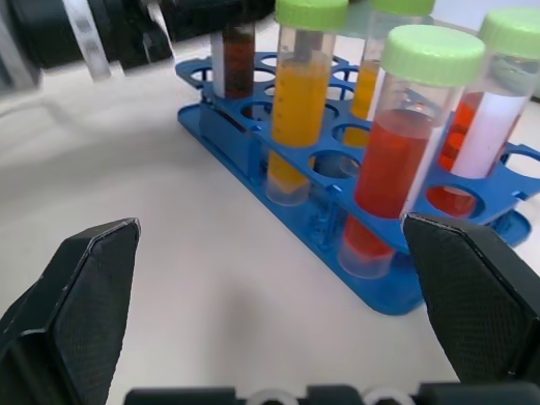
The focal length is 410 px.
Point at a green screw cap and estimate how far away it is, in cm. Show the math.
Position in the image: (432, 55)
Endpoints: (385, 45), (480, 66)
Apparent size = √((480 − 385)² + (66 − 45)²) = 97 px
Real size ≈ 3.3 cm
Depth = focal length × real size ÷ apparent size = 410 × 3.3 ÷ 97 = 13.9 cm
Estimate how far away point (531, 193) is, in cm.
20.1
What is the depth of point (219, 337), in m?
0.178
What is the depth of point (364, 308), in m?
0.195
